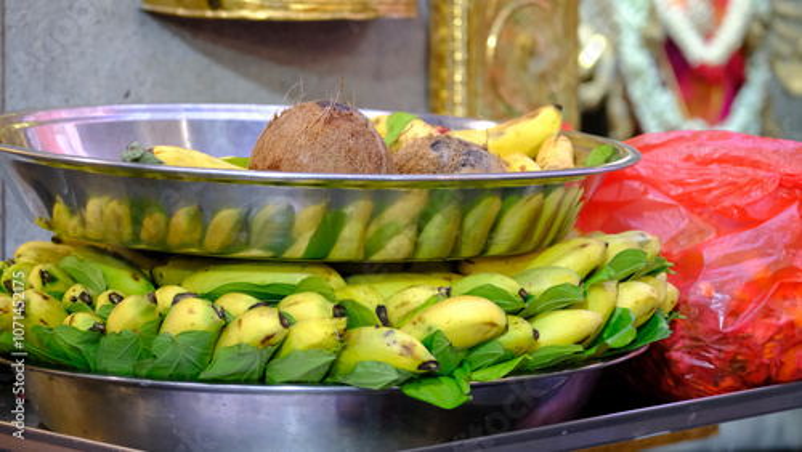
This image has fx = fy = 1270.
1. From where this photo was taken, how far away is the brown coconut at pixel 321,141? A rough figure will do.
1031 millimetres
